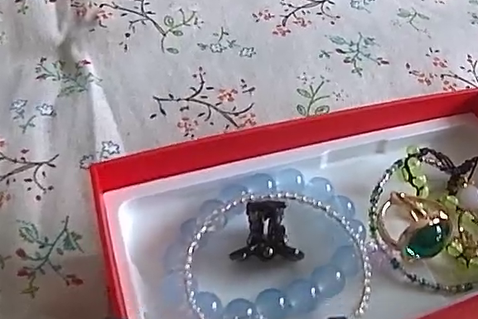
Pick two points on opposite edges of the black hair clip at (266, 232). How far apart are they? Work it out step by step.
True size: about 2.1 cm
Edge pixels: (266, 199), (266, 261)
Size in pixels = 261 - 199 = 62 px
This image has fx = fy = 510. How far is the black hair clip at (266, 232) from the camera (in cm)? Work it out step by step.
Depth = focal length * true size / size in pixels = 510 * 2.1 / 62 = 17.3 cm
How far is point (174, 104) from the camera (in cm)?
26.8
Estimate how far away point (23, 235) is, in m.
0.217
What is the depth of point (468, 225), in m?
0.184
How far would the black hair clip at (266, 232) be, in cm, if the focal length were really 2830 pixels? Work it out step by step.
Depth = focal length * true size / size in pixels = 2830 * 2.1 / 62 = 95.9 cm
